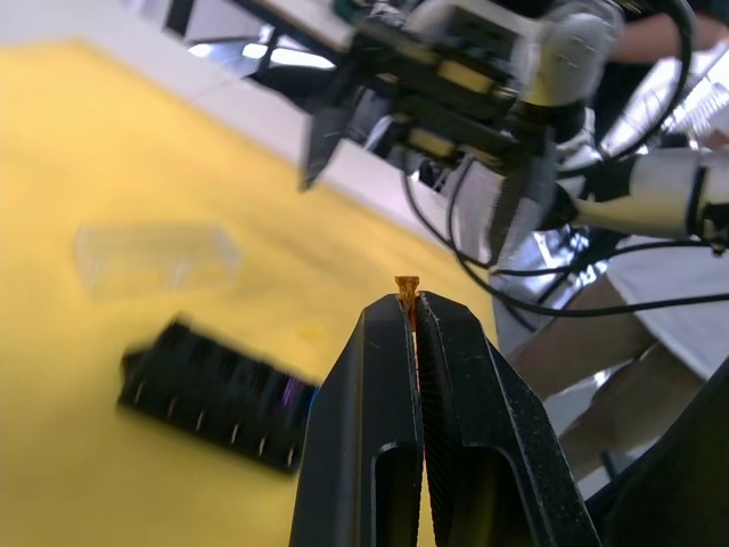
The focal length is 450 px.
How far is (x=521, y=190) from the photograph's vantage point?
0.582 feet

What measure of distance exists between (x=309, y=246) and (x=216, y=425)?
0.668 feet

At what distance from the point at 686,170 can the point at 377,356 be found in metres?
0.35

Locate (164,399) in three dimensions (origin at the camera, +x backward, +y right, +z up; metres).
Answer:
(-0.206, -0.093, -0.059)

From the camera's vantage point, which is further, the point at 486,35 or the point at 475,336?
the point at 486,35

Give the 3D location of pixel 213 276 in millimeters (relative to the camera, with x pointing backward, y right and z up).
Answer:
(-300, -102, -3)

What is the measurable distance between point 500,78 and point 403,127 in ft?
0.16

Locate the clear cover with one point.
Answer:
(155, 256)

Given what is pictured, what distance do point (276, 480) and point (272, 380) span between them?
0.157 ft

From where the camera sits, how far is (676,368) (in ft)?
2.79

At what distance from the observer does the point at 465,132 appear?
204 mm

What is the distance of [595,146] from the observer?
35.1cm

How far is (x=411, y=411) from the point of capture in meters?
0.06

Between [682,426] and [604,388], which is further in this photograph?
[604,388]

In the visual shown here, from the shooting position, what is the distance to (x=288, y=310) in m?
0.31

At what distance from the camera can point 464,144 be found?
0.21m

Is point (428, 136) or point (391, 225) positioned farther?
point (391, 225)

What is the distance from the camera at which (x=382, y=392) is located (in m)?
0.06
